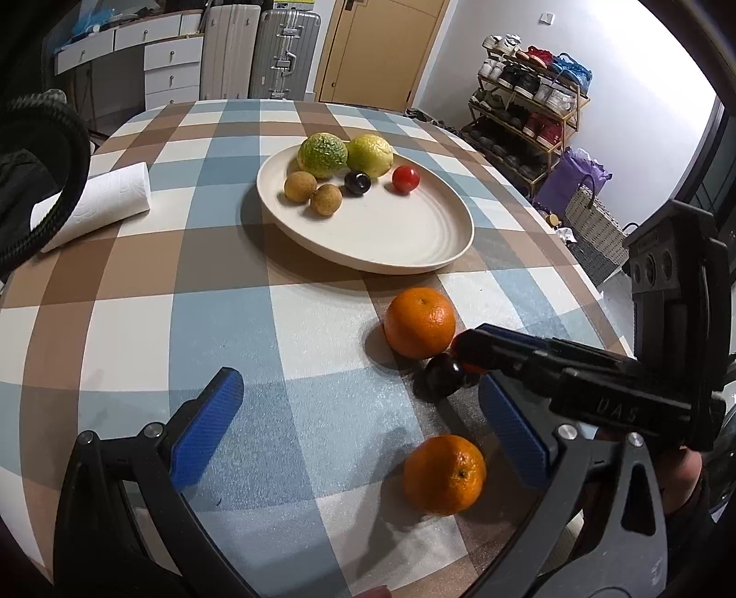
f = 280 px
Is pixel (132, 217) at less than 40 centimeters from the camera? yep
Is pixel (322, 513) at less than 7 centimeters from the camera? nope
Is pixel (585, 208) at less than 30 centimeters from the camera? nope
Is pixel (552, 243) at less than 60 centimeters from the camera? yep
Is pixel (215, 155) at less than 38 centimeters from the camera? yep
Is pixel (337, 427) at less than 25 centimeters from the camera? yep
